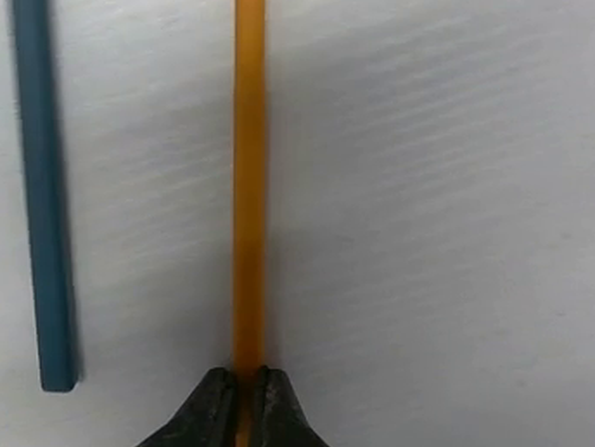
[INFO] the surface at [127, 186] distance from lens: 13.1 centimetres
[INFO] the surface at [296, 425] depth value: 10.4 centimetres
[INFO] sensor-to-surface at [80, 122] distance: 12.6 centimetres
